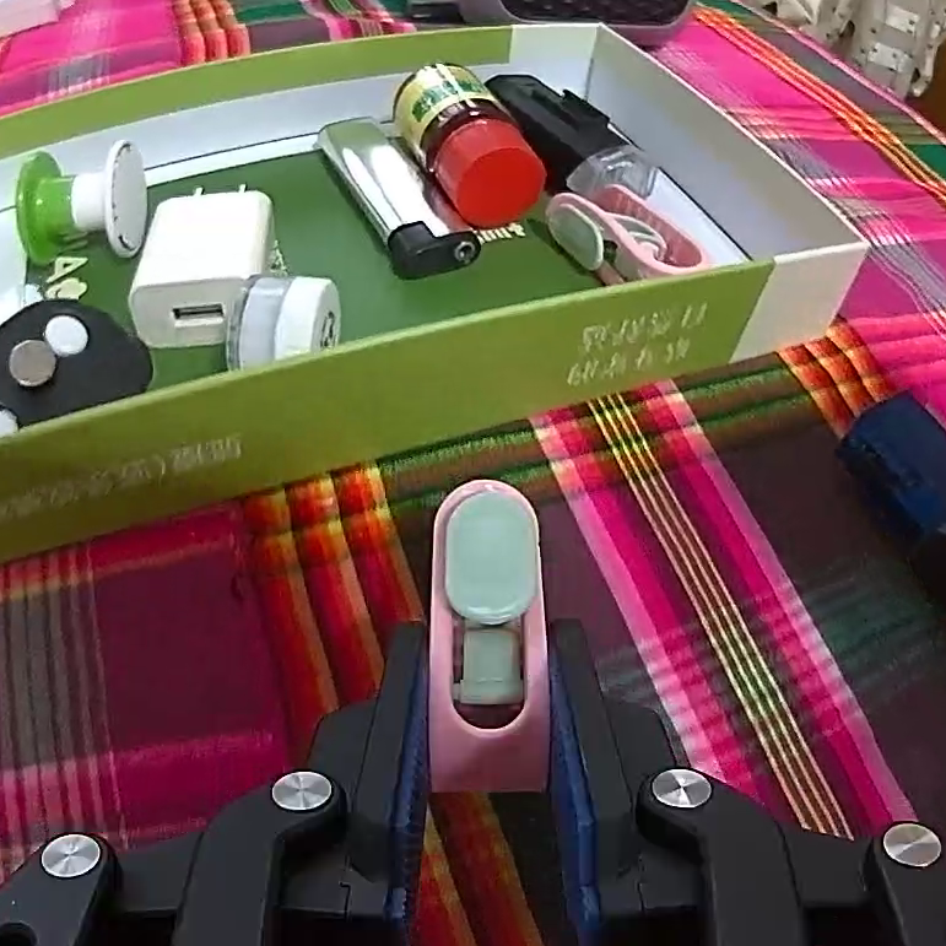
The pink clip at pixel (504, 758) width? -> 1.7 centimeters
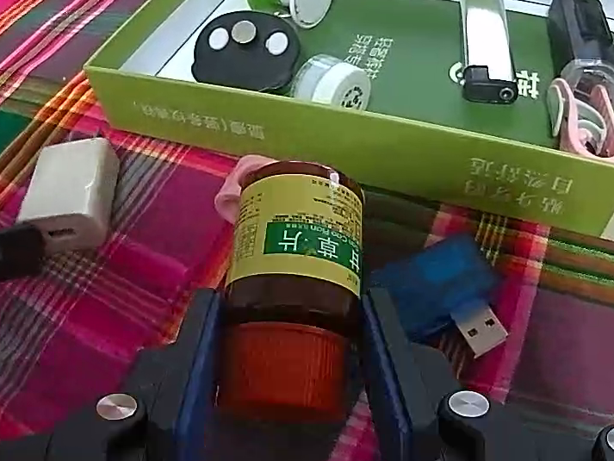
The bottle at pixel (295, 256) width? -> 2.8 centimeters
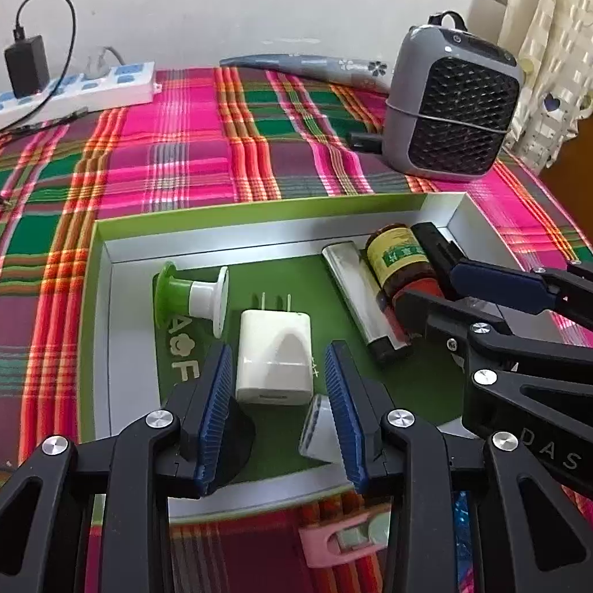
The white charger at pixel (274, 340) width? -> 3.1 centimeters
